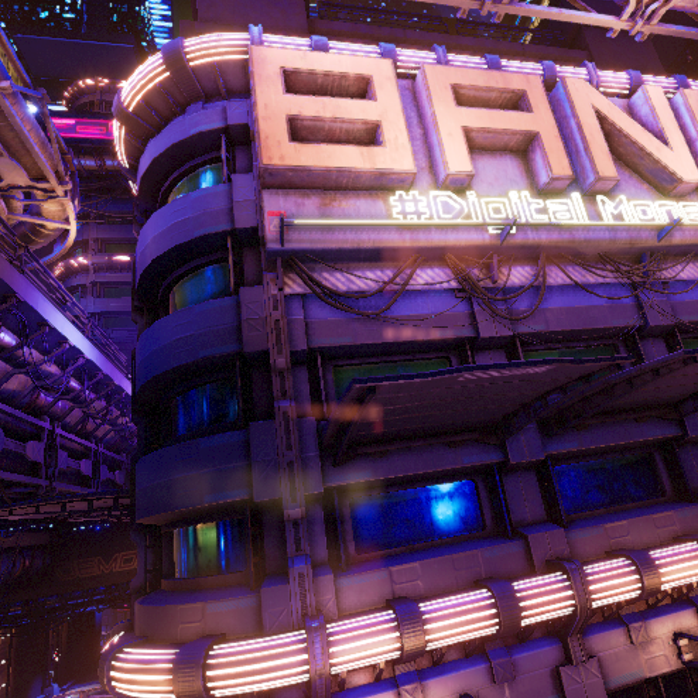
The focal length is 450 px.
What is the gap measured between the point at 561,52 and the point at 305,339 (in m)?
17.5

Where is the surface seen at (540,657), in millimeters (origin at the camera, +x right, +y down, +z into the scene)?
(3782, 6078, 8366)

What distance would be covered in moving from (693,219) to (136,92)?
605 inches

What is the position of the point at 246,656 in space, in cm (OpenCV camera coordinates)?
(-162, 495, 721)

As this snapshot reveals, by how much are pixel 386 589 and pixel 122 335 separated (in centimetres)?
3918

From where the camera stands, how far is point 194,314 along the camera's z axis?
10.3 m

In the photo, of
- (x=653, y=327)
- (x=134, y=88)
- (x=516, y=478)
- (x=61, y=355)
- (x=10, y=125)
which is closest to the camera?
(x=516, y=478)

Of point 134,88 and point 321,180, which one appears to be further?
point 134,88

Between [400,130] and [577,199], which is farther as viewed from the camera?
[577,199]

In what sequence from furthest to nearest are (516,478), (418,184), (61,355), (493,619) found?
(61,355), (418,184), (516,478), (493,619)

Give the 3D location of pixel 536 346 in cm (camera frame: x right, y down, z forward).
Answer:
(496, -4, 1155)

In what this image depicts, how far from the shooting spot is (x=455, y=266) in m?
10.7

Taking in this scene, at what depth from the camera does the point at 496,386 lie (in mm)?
6679

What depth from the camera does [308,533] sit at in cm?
903

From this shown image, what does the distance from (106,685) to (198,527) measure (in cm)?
296

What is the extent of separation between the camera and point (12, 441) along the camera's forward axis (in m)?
16.4

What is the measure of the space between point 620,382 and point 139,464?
1022 cm

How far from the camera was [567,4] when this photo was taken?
765 inches

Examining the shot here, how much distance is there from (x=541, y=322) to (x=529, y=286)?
113 cm

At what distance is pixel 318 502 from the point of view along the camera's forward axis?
9277 millimetres

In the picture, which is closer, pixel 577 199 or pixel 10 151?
pixel 577 199

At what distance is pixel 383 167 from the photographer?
392 inches

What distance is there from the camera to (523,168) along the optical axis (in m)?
11.5
